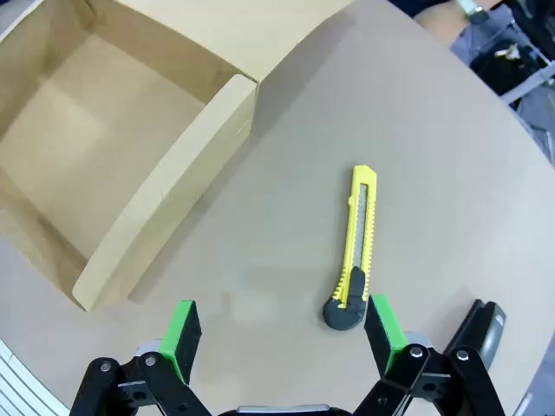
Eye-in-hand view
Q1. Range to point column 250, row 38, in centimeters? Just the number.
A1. 19.9

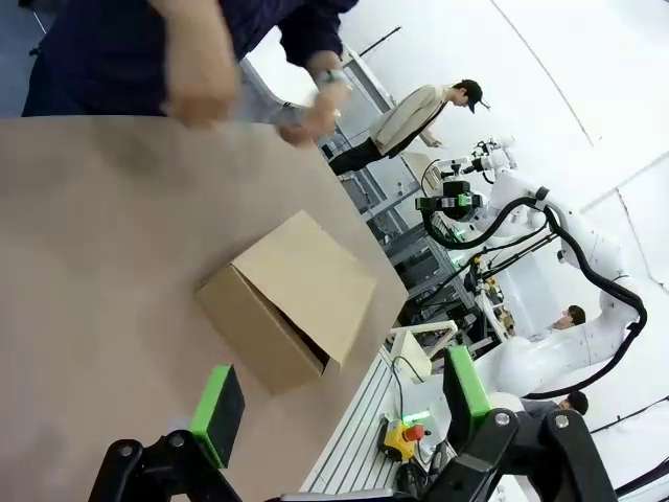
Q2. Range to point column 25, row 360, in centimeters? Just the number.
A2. 25.1

